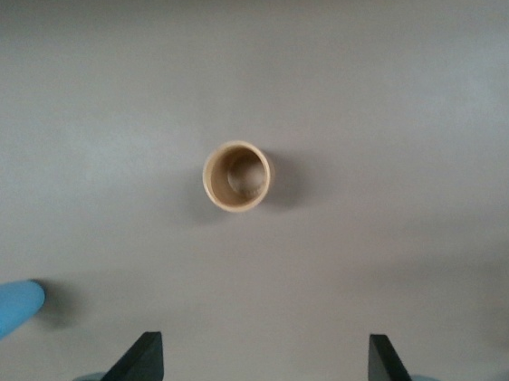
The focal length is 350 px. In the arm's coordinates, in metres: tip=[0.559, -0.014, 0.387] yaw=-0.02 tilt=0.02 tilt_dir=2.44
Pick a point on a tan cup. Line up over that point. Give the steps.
Tan cup: pixel (238, 171)
Spot straight below the gripper: (286, 226)
Error right in the image: about -0.071 m
Error up in the image: about 0.087 m
Image right, in the arm's axes = (cos(yaw), sin(yaw)) = (cos(-0.02), sin(-0.02)) = (1.000, -0.020)
Image up, in the arm's axes = (-sin(yaw), cos(yaw)) = (0.020, 1.000)
Move = error right * image right + error up * image up = -0.071 * (1.000, -0.020) + 0.087 * (0.020, 1.000) = (-0.069, 0.088) m
Goal = tip + move = (0.559, -0.014) + (-0.069, 0.088) = (0.490, 0.074) m
Length of the move = sqrt((-0.069)^2 + 0.088^2) = 0.112 m
Lined up before the move (within 0.02 m)? 0.112 >= 0.02, so no
